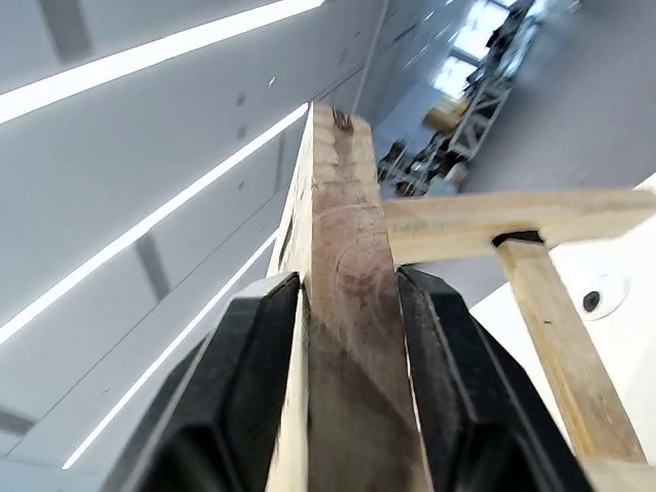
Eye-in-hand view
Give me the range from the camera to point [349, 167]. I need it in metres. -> ~0.133 metres
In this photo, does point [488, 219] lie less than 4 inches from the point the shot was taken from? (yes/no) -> no
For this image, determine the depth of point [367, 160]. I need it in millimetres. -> ~137 millimetres
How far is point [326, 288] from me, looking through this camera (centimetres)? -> ~9.5 centimetres
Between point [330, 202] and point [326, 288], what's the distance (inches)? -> ~1.5 inches
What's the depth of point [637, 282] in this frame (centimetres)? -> ~27.3 centimetres
